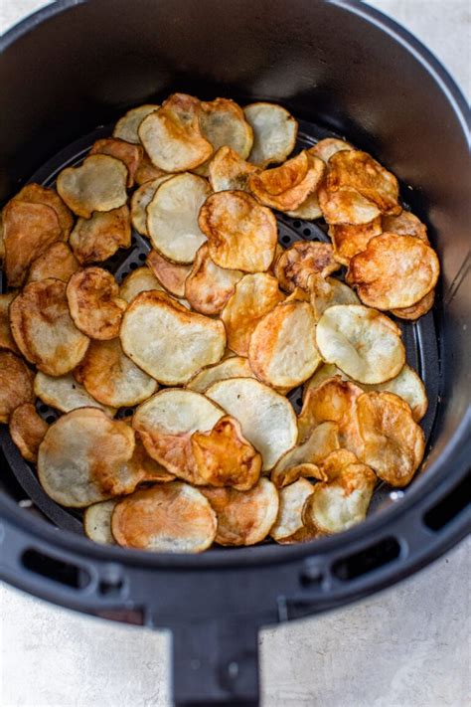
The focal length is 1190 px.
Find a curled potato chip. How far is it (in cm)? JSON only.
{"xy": [165, 520], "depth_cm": 55.8}
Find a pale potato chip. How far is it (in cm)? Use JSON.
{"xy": [170, 338], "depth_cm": 58.9}
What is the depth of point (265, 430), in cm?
57.9
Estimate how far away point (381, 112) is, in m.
0.619
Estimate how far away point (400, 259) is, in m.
0.602
